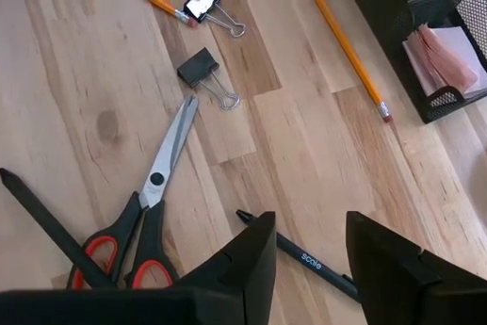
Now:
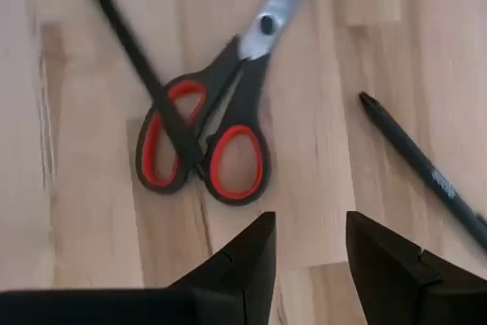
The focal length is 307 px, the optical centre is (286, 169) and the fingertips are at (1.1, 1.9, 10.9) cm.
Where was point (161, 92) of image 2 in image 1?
[79, 251]
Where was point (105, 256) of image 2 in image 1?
out of view
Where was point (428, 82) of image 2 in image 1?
[285, 188]
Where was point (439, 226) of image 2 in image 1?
[319, 291]
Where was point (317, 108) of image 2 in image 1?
[209, 229]
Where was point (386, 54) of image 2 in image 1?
[251, 176]
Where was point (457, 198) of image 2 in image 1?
[323, 268]
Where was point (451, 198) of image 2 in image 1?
[319, 269]
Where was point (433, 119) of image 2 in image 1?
[296, 214]
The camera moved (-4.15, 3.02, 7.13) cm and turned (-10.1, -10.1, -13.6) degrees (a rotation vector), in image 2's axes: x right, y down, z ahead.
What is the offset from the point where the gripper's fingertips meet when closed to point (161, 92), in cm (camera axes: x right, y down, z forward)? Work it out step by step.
Same point in image 1: (79, 251)
Lens distortion: small
Corrected for the turn = (79, 251) rotated by (10.1, 10.1, 13.6) degrees = (147, 152)
Disparity in y = 152 - 92 = 60 px
Pixels from centre = 152 - 169 = -17 px
Depth = (focal length × move down - pixels from centre × move ahead) / disparity = (307 × 3.02 - (-17) × 7.13) / 60 = (927.14 - (-121.21)) / 60 = 1048.35 / 60 = 17.5 cm
Right of the camera = (x - centre x) × depth / focal length = (161 - 286) × 17.5 / 307 = -7.1 cm
Down from the camera = (y - centre y) × depth / focal length = (92 - 169) × 17.5 / 307 = -4.4 cm
Offset = (right, down, depth) - fingertips = (-7.1, -4.4, 17.5) - (1.1, 1.9, 10.9) = (-8.2, -6.3, 6.6) cm
Between the fingers? no
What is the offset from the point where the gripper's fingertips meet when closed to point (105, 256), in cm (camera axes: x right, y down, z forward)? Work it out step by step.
Same point in image 1: out of view, so can't triangulate
Estimated depth ≈ 18.0 cm
Right of the camera ≈ -10.8 cm
Down from the camera ≈ 5.2 cm
Offset = (right, down, depth) - fingertips = (-10.8, 5.2, 18.0) - (1.1, 1.9, 10.9) = (-11.9, 3.3, 7.1) cm
Between the fingers? no
